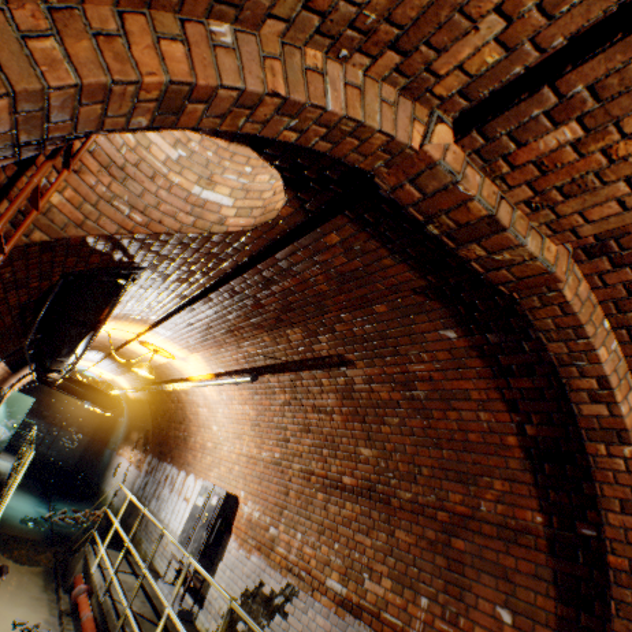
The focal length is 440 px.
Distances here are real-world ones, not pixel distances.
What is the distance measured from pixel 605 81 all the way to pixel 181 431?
11298 millimetres

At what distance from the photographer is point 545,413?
3072 mm

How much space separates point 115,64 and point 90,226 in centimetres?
214

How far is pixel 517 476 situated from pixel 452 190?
2419 millimetres

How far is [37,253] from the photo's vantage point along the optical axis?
10.0 feet

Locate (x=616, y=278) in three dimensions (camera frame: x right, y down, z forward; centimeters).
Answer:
(158, -20, 234)

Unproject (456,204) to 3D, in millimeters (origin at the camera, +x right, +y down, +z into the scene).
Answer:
(655, -519, 2072)

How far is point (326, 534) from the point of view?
523cm

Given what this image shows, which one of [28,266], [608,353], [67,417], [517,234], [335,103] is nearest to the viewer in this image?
[335,103]

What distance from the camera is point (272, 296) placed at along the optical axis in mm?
4112

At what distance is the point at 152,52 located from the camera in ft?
4.29

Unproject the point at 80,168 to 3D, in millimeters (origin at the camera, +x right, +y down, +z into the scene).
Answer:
(-1626, -1008, 3010)

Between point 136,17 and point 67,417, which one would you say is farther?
point 67,417

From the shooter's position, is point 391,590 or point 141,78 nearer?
point 141,78

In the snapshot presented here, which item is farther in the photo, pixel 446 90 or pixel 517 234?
pixel 517 234

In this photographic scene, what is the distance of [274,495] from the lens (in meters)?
6.52

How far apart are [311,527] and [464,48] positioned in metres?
5.38

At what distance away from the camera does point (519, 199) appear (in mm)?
2092

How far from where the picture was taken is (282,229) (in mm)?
3227

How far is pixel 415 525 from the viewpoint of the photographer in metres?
4.17

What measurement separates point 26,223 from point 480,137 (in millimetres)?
2413

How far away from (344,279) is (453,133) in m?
1.54

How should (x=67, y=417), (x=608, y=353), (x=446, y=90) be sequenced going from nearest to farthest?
(x=446, y=90), (x=608, y=353), (x=67, y=417)
